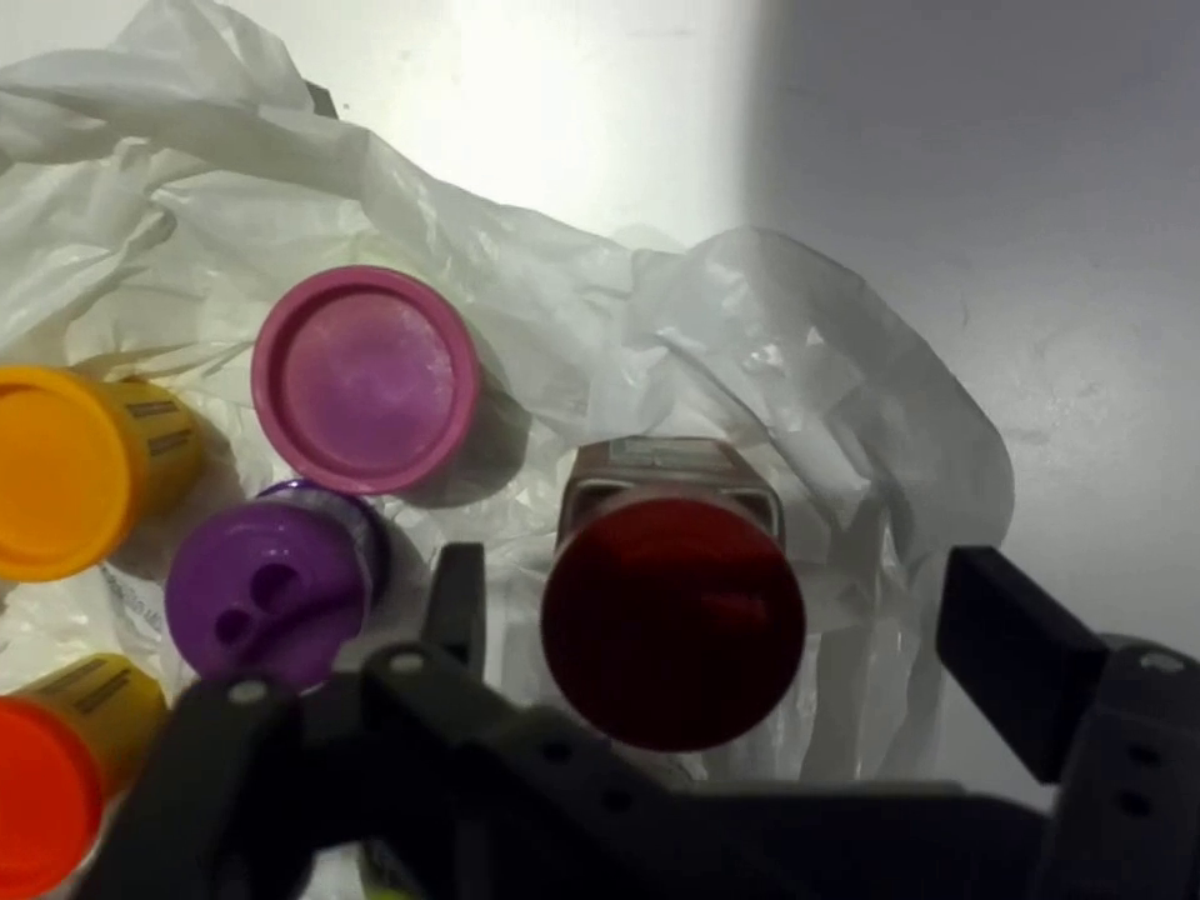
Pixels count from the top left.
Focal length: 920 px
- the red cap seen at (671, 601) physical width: 43 millimeters
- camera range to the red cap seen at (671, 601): 149 millimeters
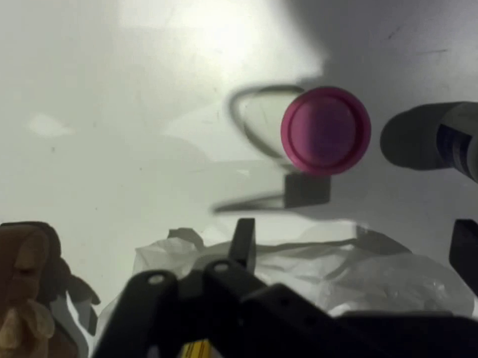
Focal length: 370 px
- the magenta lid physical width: 50 millimeters
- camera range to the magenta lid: 208 millimeters
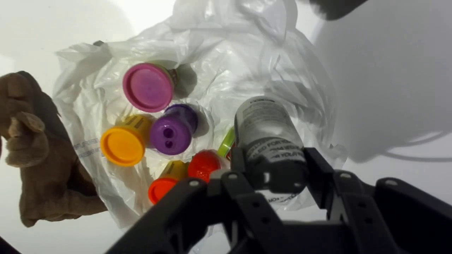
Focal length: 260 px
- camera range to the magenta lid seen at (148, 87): 262 millimeters
